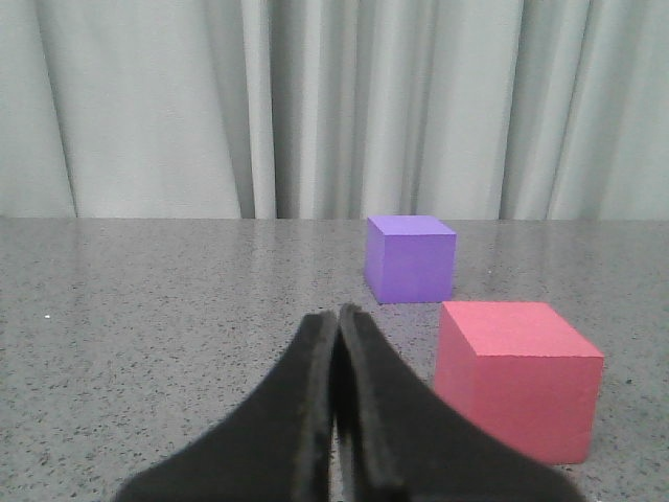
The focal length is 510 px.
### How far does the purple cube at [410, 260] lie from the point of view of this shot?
About 16.3 in.

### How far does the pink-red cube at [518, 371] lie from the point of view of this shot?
About 9.2 in.

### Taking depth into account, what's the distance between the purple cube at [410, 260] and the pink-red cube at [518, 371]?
About 7.3 in.

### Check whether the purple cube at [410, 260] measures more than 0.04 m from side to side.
Yes.

